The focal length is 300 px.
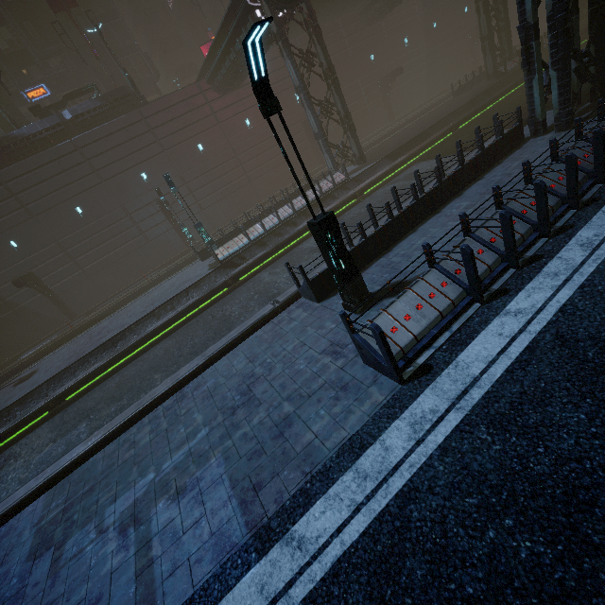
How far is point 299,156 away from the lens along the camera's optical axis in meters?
6.01

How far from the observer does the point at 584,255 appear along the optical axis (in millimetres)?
5637

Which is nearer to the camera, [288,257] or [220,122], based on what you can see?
[288,257]

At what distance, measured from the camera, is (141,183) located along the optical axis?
27.8 metres

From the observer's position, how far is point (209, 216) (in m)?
31.2

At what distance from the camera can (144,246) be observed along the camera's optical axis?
2895 centimetres

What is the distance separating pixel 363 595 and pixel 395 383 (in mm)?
2827

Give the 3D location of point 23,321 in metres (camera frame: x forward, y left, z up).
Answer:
(25.84, 23.87, -1.66)

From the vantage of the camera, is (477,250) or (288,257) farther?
(288,257)

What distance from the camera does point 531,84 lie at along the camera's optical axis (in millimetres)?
10742

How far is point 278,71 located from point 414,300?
35.1 metres

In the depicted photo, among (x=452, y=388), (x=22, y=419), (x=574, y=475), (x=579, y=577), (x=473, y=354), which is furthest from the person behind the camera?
(x=22, y=419)

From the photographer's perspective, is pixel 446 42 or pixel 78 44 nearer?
pixel 78 44

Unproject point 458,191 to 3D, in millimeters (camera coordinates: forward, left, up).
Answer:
(10633, -5499, 3904)

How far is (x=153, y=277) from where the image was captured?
2534cm

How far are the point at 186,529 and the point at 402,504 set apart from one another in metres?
3.43

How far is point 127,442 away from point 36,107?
110ft

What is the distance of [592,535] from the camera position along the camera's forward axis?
111 inches

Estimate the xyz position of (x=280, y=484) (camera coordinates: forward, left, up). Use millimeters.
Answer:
(4695, 345, -2825)

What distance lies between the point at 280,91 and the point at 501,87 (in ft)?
67.5

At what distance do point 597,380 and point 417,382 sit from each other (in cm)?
223

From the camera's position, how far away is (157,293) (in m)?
19.8

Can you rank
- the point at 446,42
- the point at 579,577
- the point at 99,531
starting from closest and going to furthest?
the point at 579,577, the point at 99,531, the point at 446,42
